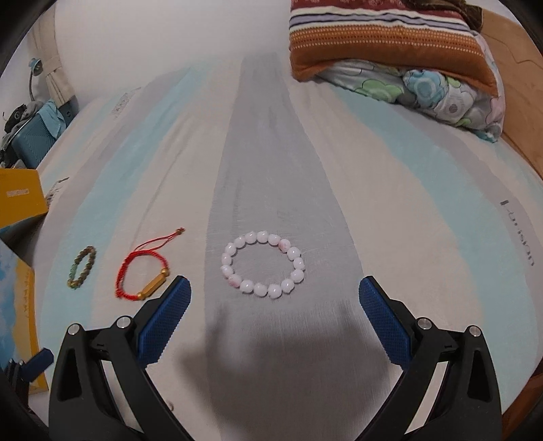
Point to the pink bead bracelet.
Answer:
(263, 265)

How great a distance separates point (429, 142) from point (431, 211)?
23.4cm

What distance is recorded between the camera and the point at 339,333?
0.151 m

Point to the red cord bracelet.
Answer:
(142,275)

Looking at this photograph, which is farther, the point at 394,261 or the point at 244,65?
the point at 244,65

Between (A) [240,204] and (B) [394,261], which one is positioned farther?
(A) [240,204]

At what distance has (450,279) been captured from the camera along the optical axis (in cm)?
16.6

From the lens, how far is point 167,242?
0.210 m

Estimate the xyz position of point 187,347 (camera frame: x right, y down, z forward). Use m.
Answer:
(-0.078, 0.109, 0.144)

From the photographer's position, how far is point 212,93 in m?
0.519

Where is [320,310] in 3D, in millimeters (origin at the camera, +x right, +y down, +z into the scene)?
(38, 76, 165)

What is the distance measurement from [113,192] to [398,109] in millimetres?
711

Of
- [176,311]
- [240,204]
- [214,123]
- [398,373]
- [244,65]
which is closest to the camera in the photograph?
[176,311]

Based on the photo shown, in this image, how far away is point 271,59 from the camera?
2.222 feet

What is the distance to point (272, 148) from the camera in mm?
319

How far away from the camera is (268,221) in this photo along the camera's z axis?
22.5 centimetres

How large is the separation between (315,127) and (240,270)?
0.303 metres

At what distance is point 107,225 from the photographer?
0.755 feet

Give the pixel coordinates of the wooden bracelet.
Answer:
[82,267]

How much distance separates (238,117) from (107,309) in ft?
1.379
